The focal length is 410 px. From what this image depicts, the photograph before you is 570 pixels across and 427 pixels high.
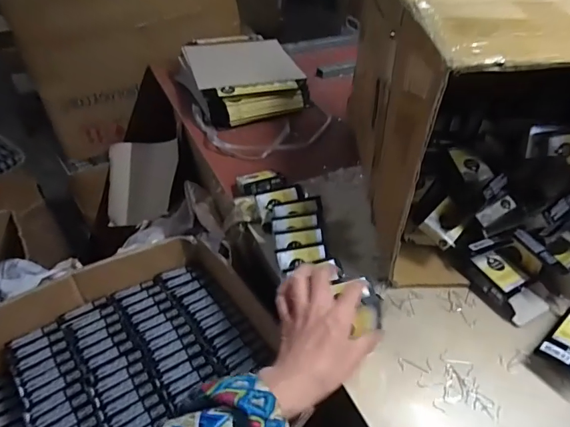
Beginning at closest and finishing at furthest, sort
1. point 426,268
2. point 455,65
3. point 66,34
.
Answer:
point 455,65 → point 426,268 → point 66,34

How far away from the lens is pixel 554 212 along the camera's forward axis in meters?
0.507

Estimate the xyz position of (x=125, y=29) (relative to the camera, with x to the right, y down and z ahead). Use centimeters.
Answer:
(-48.0, -55.4, 125.2)

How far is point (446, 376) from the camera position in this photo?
44.5 centimetres

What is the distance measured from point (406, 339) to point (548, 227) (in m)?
0.234

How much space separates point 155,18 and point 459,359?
1.211 m

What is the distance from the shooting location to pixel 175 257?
2.334ft

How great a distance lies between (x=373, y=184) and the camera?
0.627 metres

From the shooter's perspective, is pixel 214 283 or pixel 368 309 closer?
pixel 368 309

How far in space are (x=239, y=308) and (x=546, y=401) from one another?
418mm

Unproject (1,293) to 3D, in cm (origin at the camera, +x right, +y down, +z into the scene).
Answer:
(-46.6, 13.2, 70.0)

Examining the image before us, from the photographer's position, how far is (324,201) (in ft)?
2.233

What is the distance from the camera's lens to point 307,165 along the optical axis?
77.6 centimetres

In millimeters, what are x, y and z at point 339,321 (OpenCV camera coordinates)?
(53, 105, 398)

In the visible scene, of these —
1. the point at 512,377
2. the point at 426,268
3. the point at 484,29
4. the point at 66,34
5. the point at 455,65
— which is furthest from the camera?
the point at 66,34

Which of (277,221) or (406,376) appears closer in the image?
(406,376)

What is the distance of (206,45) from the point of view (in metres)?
1.065

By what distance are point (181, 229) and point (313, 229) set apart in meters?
0.479

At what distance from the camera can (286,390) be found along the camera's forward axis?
35.7cm

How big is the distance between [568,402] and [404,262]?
0.764 ft

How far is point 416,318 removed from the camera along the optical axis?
0.505 metres

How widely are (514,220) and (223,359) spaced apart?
440mm

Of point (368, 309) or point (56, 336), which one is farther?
point (56, 336)
